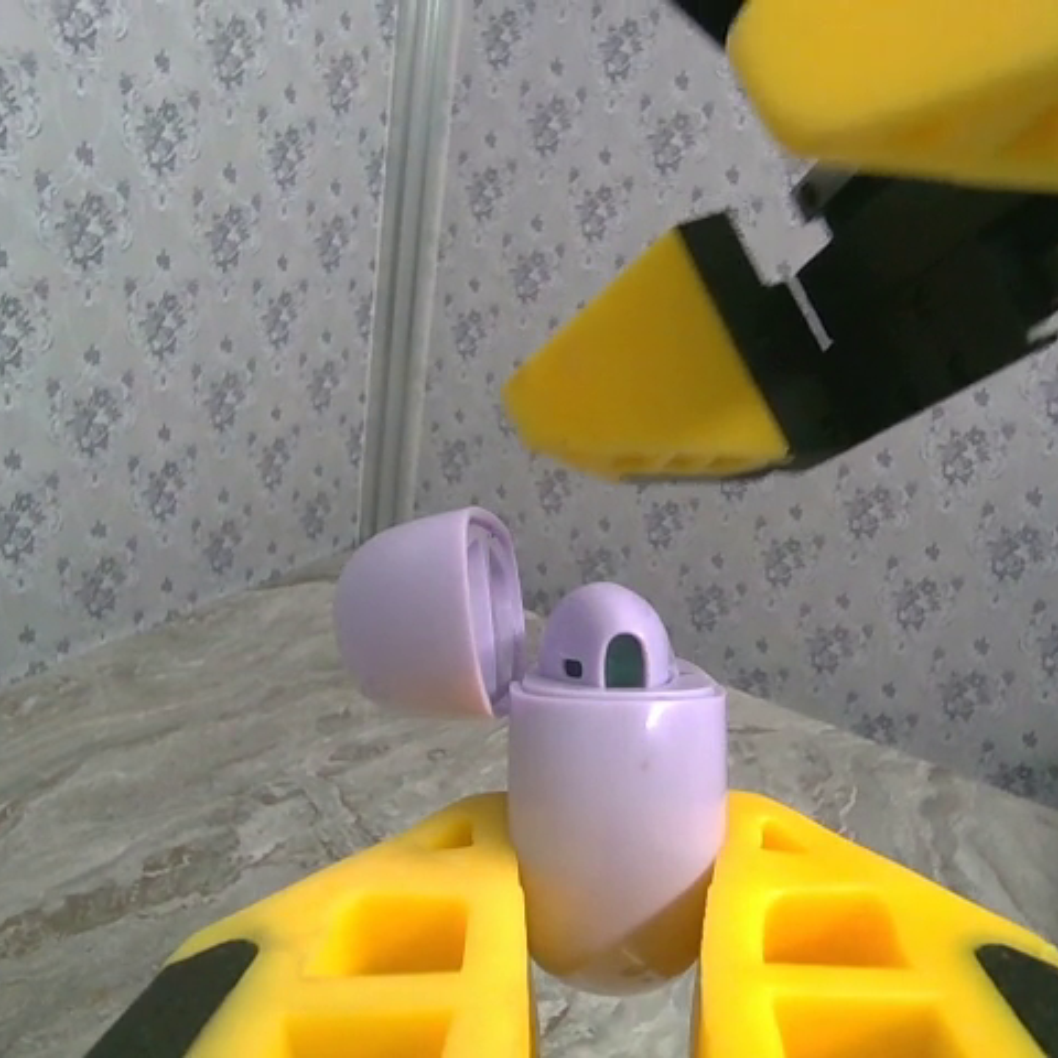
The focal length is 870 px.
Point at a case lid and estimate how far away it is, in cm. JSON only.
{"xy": [428, 611], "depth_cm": 7.7}
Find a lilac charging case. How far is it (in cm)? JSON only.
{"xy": [616, 799], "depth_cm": 7.1}
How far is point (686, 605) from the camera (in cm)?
81.3
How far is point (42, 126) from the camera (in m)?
0.525
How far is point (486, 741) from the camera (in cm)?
60.8
